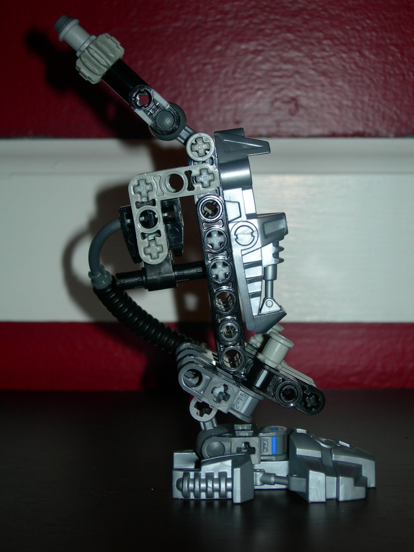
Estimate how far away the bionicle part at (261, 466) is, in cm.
30.6
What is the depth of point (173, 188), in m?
0.292
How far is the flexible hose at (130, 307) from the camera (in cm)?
31.3
